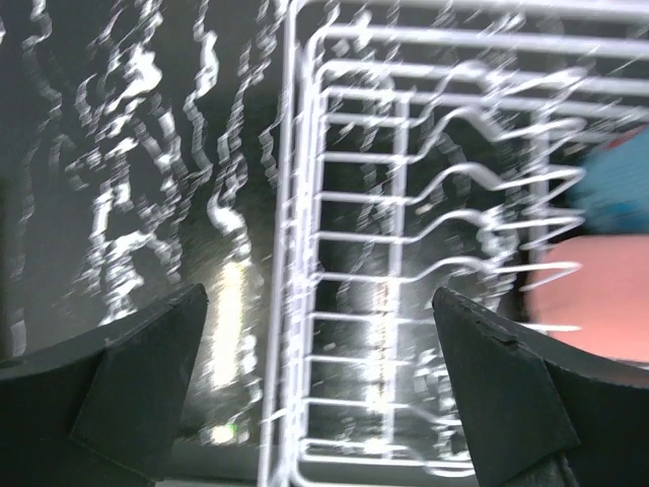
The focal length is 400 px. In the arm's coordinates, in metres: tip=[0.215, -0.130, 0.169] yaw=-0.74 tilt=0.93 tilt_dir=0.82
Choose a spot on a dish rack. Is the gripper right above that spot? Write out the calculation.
Dish rack: pixel (566, 100)
Where the gripper would land: (320, 285)
Offset right in the image ≈ 0.202 m
Offset up in the image ≈ 0.153 m
Image right, in the arm's axes = (cos(yaw), sin(yaw)) = (cos(-0.74), sin(-0.74)) = (0.738, -0.674)
Image up, in the arm's axes = (-sin(yaw), cos(yaw)) = (0.674, 0.738)
Move = offset right × image right + offset up × image up = 0.202 × (0.738, -0.674) + 0.153 × (0.674, 0.738) = (0.252, -0.023) m
New position = tip + move = (0.215, -0.130) + (0.252, -0.023) = (0.467, -0.153) m
Distance to move = √(0.252² + (-0.023)²) = 0.253 m
Lined up (within 0.02 m)? 0.253 ≥ 0.02, so no
